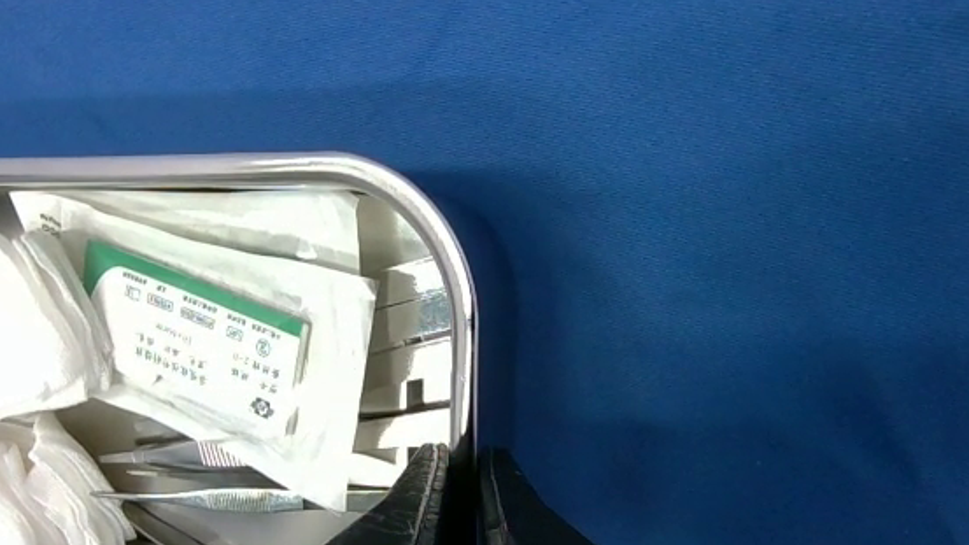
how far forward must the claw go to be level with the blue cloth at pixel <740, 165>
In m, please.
0.034
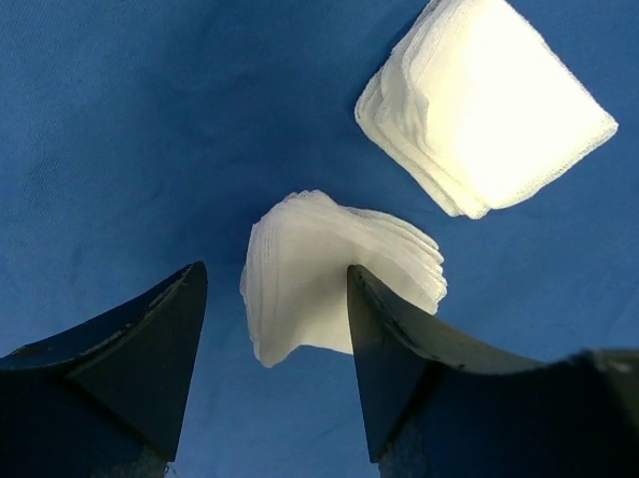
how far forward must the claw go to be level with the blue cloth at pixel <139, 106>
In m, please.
0.036
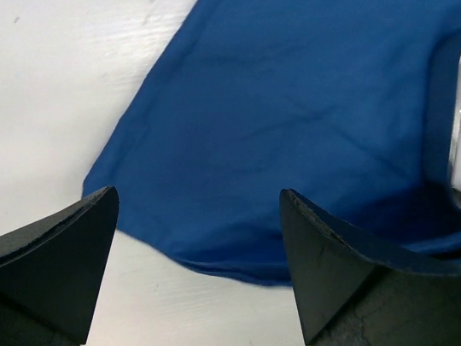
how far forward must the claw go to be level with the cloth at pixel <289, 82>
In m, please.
0.154
